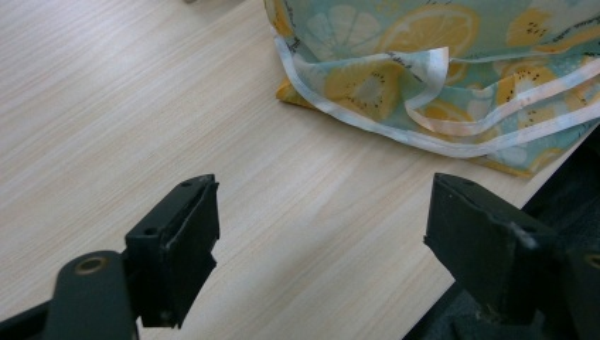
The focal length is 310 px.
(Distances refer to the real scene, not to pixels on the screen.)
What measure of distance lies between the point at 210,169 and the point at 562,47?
0.203 m

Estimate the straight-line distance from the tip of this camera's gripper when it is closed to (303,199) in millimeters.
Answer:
55

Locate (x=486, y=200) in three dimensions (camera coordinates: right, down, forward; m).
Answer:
(0.048, 0.008, 0.079)

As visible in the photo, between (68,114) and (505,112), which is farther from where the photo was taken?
(68,114)

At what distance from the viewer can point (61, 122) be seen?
0.638 ft

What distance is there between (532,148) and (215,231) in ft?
0.545

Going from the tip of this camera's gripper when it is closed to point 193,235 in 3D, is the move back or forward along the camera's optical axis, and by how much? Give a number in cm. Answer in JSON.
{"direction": "back", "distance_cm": 3.3}

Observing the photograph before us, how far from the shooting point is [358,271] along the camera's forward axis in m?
0.152

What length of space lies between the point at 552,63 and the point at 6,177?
317 mm

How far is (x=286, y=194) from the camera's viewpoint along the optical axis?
0.555 feet

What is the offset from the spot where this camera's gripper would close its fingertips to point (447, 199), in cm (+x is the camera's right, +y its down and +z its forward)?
(3.3, 0.1, -2.6)

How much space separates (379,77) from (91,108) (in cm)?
18.1

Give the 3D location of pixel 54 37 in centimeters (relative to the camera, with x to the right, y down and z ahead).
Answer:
(-18.2, -9.8, 22.6)

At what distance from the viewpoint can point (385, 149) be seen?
0.177 meters

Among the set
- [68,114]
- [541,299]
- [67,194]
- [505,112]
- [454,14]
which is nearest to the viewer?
[541,299]

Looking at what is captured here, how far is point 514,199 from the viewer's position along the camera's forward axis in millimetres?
162

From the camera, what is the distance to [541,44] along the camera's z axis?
6.17 inches

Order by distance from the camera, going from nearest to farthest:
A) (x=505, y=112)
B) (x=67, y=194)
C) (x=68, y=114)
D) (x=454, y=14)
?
(x=454, y=14)
(x=505, y=112)
(x=67, y=194)
(x=68, y=114)

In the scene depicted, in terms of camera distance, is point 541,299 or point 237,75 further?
point 237,75

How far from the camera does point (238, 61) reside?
0.208 m

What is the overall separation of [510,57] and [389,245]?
0.390 feet

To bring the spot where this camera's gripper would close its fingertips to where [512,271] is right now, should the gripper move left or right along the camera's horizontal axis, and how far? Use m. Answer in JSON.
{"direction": "right", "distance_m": 0.036}

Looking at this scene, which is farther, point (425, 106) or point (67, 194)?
point (67, 194)

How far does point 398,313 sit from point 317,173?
0.264ft

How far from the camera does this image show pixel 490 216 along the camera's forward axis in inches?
2.82

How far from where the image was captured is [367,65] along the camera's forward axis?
14.3 centimetres

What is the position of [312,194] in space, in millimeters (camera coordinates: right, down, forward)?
(6, 13, 168)
